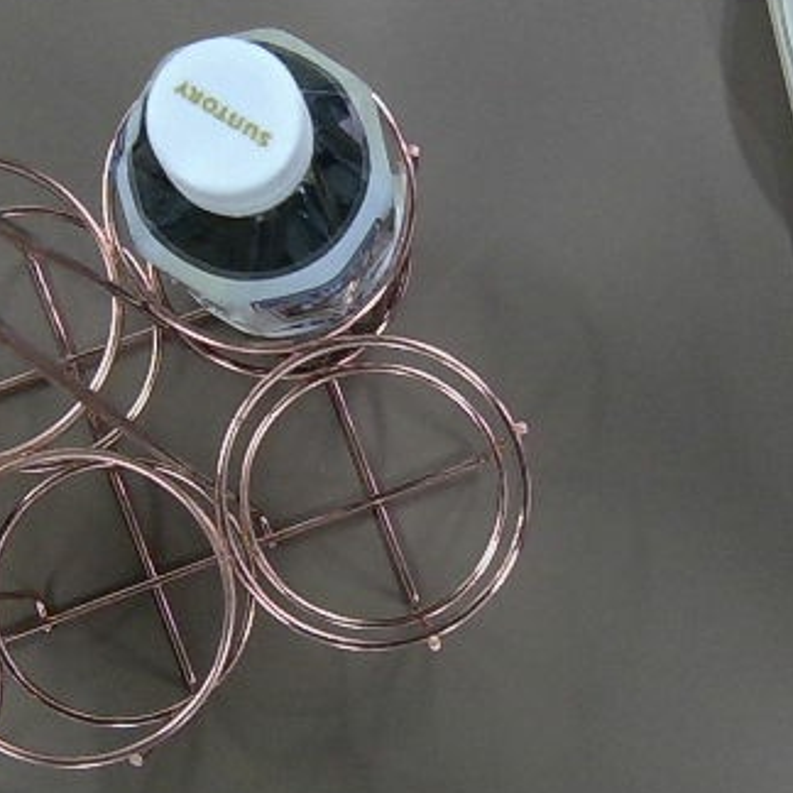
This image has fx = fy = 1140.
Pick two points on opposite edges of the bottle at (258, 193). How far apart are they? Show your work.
True size ≈ 6.0 cm
Edges: (190, 296), (341, 70)
Size in the image = √((341 - 190)² + (296 - 70)²) = 272 px
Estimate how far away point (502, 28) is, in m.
0.434
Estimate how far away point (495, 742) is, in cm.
42.5
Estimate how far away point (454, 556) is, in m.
0.428
